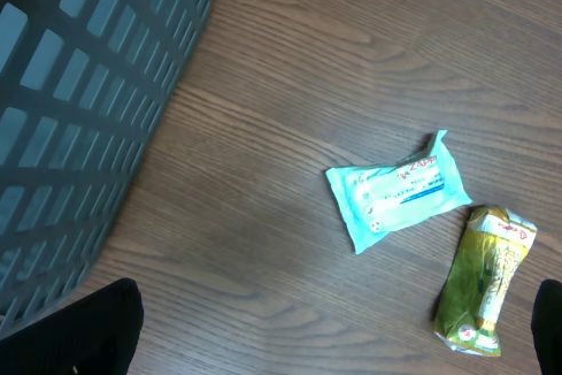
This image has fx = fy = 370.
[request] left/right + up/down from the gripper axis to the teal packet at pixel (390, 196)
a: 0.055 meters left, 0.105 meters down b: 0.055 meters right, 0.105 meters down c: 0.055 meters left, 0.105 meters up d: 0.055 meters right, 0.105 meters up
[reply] b
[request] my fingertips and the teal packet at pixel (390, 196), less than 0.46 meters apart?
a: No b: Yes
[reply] b
